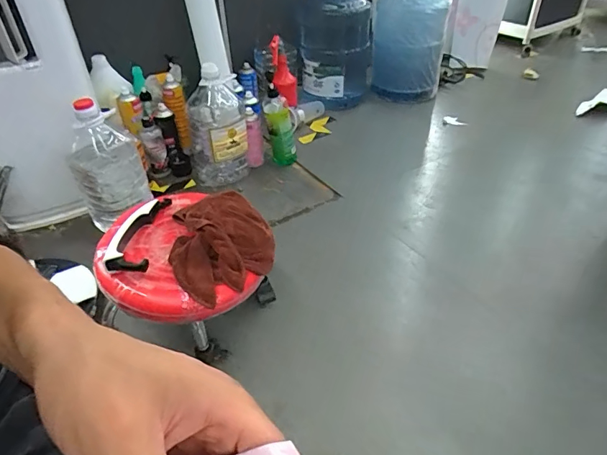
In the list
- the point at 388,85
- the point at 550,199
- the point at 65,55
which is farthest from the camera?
the point at 388,85

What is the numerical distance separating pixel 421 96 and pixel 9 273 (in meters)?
1.695

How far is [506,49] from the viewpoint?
224.0cm

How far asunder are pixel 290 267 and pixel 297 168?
41.4 centimetres

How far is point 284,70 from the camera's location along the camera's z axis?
155.9 cm

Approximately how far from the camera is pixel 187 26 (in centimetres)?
131.1

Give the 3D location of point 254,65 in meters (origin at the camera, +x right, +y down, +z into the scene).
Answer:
(-0.186, -0.613, 1.632)

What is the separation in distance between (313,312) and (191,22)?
0.955 metres

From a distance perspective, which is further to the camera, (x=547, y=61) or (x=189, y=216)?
(x=547, y=61)

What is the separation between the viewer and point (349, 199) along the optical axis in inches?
49.29

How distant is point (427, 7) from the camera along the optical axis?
154.5cm

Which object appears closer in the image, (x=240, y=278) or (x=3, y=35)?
(x=240, y=278)

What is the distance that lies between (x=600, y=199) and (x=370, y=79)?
0.937 meters

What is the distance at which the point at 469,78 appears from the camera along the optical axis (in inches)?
74.84

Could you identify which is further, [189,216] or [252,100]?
[252,100]

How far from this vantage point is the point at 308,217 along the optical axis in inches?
46.36

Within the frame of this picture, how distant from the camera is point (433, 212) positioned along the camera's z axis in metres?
1.177

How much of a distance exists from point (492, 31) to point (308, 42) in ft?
3.063

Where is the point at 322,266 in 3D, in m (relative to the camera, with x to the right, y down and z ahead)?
(0.047, 0.094, 1.059)

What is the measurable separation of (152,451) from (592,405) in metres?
0.783

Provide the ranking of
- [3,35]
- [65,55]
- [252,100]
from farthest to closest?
[252,100] > [65,55] > [3,35]

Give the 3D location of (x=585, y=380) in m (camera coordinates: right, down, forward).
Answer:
(0.486, 0.263, 0.743)

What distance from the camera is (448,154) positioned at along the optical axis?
4.591ft
